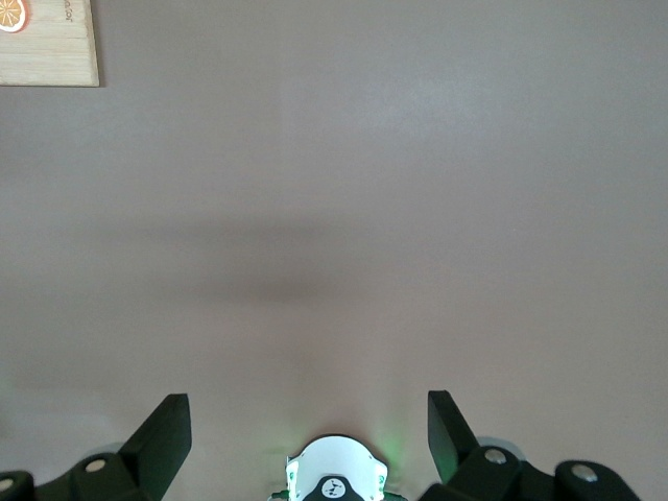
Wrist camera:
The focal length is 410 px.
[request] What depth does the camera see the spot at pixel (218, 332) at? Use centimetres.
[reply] 71 cm
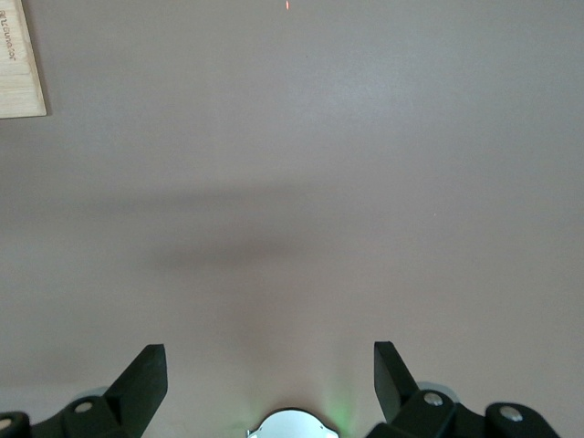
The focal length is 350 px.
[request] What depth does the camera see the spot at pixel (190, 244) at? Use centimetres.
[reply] 64 cm
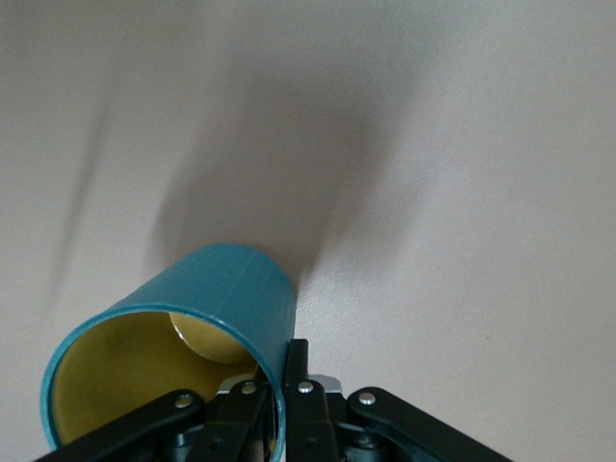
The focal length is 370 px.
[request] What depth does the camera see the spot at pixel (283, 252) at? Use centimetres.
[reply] 21 cm
